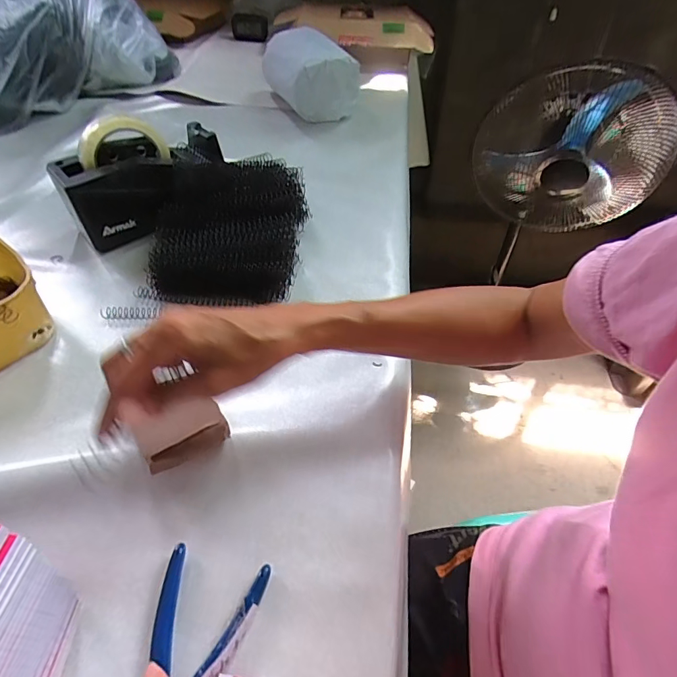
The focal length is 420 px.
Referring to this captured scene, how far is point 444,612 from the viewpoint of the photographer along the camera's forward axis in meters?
0.392

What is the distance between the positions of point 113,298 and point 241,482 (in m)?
0.275

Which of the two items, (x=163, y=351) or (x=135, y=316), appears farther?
(x=135, y=316)

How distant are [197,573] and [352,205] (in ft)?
1.613

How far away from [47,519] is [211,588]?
137 mm

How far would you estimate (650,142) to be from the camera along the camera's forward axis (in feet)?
3.393

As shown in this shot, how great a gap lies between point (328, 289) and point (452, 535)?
0.988 feet

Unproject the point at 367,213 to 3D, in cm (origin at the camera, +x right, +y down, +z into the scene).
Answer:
(4.2, -17.9, 60.7)

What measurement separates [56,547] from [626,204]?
4.182 feet

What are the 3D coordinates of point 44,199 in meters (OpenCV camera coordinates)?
(-0.440, -0.209, 0.632)

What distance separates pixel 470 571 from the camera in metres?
0.408

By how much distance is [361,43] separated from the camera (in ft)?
3.244

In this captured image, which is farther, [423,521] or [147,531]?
[423,521]

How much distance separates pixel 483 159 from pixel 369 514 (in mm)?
1021

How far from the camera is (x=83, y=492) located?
12.86 inches

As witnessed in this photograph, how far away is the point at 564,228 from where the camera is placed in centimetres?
117.5

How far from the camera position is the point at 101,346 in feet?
1.444

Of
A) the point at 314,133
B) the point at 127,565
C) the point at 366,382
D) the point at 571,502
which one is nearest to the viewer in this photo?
the point at 127,565

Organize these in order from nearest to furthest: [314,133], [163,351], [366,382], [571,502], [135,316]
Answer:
[163,351] → [366,382] → [135,316] → [314,133] → [571,502]

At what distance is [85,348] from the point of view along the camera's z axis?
1.435 feet

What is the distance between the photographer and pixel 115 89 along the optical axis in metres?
0.907

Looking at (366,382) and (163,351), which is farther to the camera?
(366,382)

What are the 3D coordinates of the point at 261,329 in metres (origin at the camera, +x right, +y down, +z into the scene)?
(-0.047, -0.005, 0.256)
